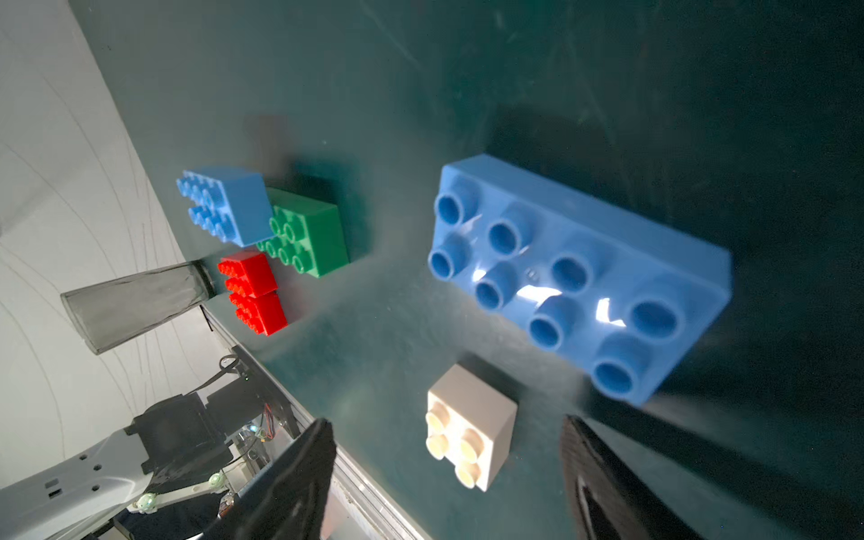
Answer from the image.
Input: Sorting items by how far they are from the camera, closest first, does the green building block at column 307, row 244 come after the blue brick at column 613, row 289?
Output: yes
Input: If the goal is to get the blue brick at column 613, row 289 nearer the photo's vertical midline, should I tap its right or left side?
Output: right
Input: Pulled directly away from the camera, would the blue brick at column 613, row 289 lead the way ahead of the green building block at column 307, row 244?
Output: no
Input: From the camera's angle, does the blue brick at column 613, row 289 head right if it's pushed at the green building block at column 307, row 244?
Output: no
